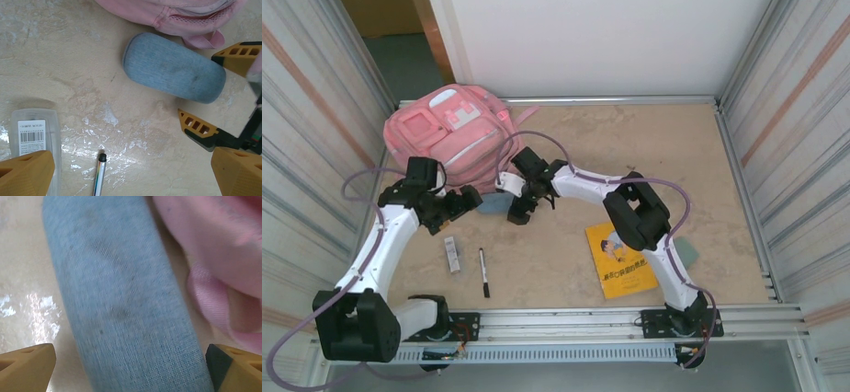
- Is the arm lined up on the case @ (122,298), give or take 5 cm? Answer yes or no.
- yes
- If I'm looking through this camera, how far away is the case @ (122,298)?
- Estimated at 8 cm.
